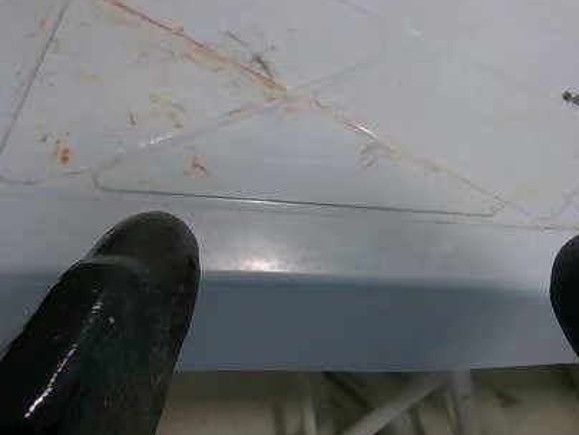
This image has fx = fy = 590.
distance from camera to the spot at pixel (x=105, y=408)?
(1) 1.3 cm
(2) 6.9 cm
(3) 2.3 cm
(4) 4.0 cm
(2) 6.9 cm

Looking at this photo, would you say the spot at pixel (x=5, y=198) is nearer to the camera than the spot at pixel (x=232, y=20)?
(1) Yes
(2) No
(1) Yes

Which is closer to where the photo was taken from, the spot at pixel (x=92, y=394) or the spot at pixel (x=403, y=193)?
(1) the spot at pixel (x=403, y=193)
(2) the spot at pixel (x=92, y=394)
(2) the spot at pixel (x=92, y=394)

what is distance of the spot at pixel (x=427, y=263) to the camera
(1) 26.9 cm
(2) 17.6 cm
(3) 11.5 cm
(4) 7.5 cm
(2) 17.6 cm

